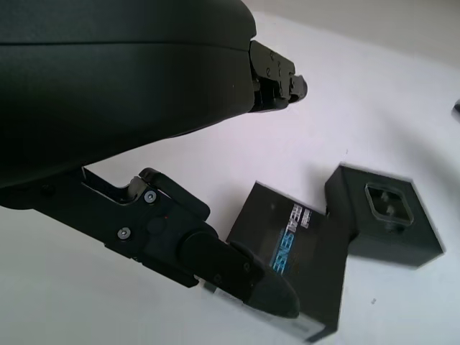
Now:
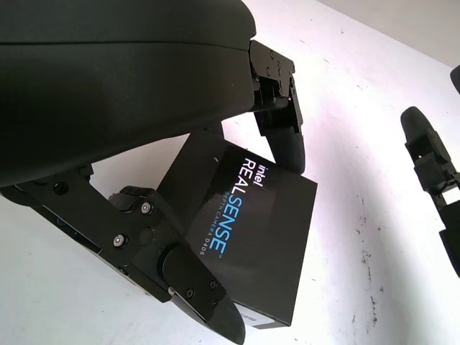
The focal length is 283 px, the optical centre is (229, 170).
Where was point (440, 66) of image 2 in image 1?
out of view
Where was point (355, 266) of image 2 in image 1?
out of view
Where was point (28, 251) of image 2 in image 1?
hidden
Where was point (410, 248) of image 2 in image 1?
out of view
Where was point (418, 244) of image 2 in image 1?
out of view
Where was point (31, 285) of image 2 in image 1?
hidden
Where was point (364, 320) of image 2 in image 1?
out of view
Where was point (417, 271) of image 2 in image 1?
out of view
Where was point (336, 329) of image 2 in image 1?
out of view
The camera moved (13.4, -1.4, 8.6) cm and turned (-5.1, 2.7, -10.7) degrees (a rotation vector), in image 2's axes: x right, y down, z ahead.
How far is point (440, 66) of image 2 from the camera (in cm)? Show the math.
In image 1: out of view, so can't triangulate
Depth by eye ≈ 48.5 cm
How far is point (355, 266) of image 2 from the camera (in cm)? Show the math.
In image 1: out of view, so can't triangulate
Depth by eye ≈ 25.0 cm
